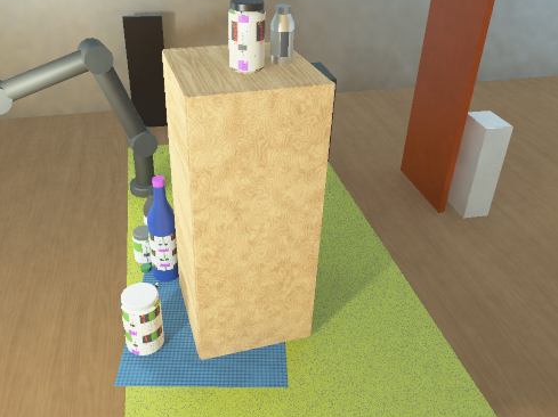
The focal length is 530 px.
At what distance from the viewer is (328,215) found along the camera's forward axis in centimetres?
173.2

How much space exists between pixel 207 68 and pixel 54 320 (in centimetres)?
161.2

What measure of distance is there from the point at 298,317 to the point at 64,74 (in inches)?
37.52

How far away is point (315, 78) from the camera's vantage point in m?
0.968

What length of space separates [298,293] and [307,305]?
0.051 m

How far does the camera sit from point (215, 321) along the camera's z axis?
45.91 inches

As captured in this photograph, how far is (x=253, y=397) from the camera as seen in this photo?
1144 millimetres

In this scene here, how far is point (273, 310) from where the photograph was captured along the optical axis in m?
1.206

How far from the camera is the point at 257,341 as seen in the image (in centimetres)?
124.3

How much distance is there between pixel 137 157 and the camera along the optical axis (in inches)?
67.57

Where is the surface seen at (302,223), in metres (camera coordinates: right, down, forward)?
(0.048, 0.031, 1.097)

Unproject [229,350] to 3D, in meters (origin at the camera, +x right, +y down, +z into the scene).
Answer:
(-0.114, 0.326, 1.230)

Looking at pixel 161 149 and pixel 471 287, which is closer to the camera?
pixel 161 149

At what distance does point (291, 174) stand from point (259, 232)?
5.53 inches

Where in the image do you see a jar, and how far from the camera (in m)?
(142, 318), 1.150 m

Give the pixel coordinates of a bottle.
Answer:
(162, 235)

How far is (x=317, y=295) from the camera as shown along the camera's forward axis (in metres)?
1.415

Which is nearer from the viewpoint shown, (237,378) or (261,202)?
(261,202)
